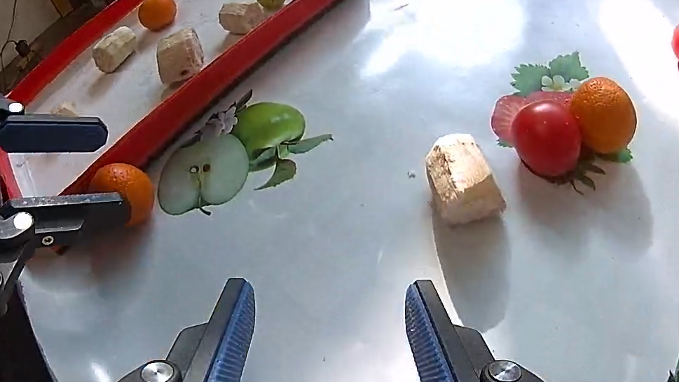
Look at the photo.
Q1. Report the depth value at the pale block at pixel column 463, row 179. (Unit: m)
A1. 0.157 m

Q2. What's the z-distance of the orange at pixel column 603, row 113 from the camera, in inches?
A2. 6.2 in

